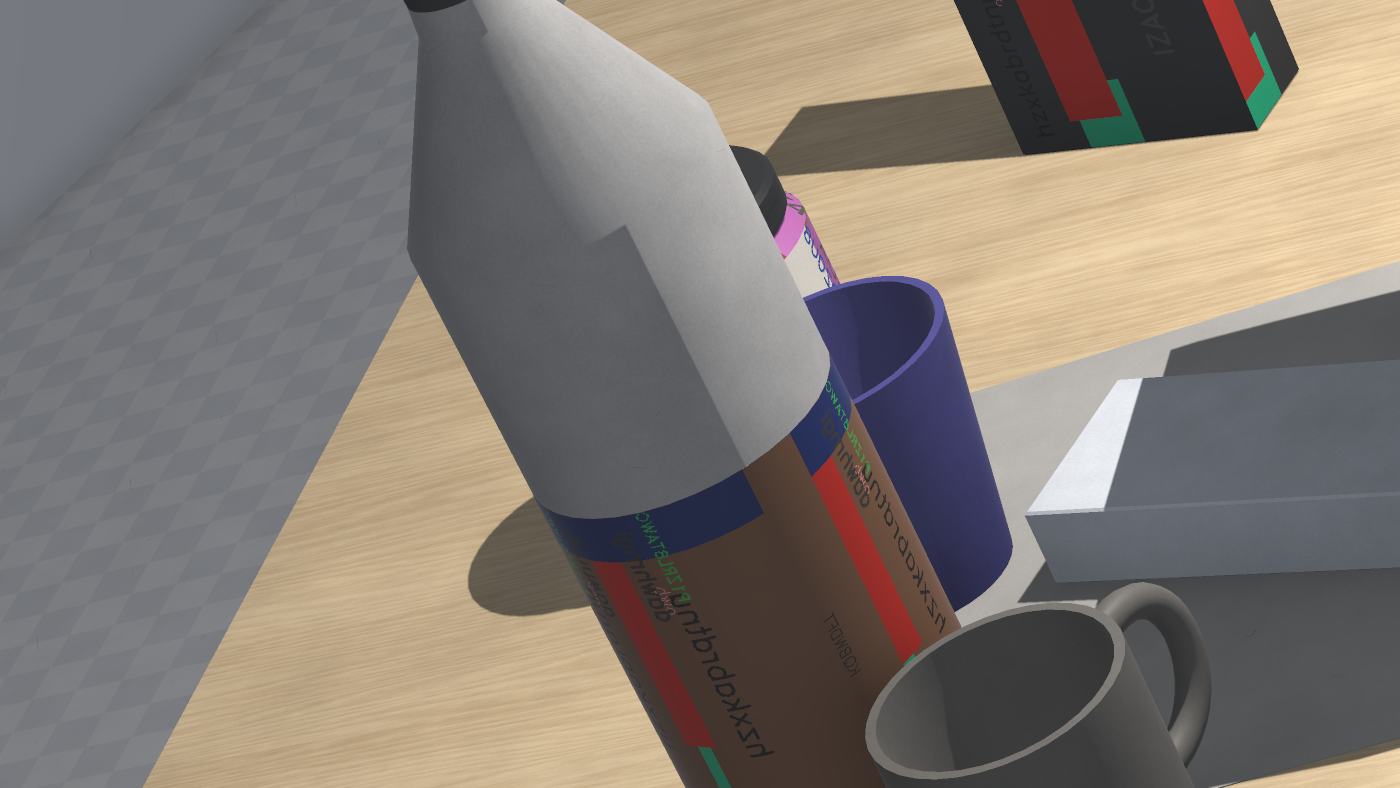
How far is the mug at column 1041, row 688 from where the picture was taken? [cm] Answer in JSON. -> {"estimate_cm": 141}
How much distance lies between the surface at column 615, row 155 and the mug at column 1041, row 688, point to point? [cm] Answer in JSON. -> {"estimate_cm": 20}
Less than 90 cm between the lens and the surface at column 603, row 135? Answer in JSON. -> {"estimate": false}
